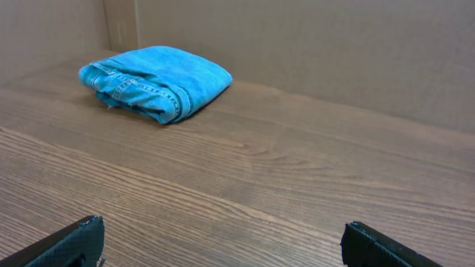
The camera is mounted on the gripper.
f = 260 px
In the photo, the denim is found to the left of the gripper.
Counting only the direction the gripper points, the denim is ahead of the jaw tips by 35.8 cm.
